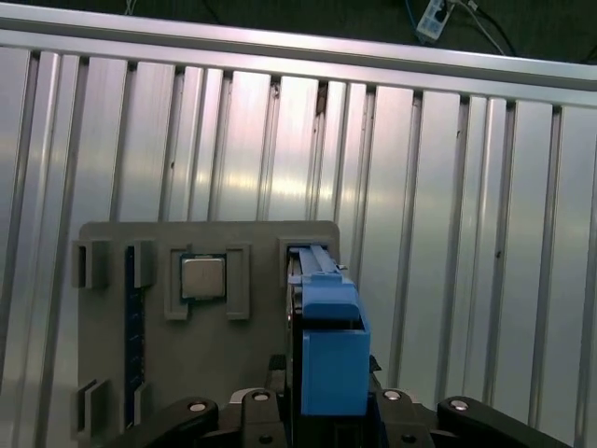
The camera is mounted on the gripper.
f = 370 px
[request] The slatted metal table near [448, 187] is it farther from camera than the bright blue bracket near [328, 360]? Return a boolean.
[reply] True
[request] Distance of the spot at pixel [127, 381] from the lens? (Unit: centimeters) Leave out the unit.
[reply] 26.8
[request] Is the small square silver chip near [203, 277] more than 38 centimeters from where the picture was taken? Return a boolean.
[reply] False
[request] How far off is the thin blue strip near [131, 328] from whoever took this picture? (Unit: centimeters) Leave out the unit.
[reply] 27.1
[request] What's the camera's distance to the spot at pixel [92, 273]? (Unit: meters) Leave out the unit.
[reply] 0.270
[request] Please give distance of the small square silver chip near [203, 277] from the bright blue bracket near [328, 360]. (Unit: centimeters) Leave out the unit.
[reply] 18.8
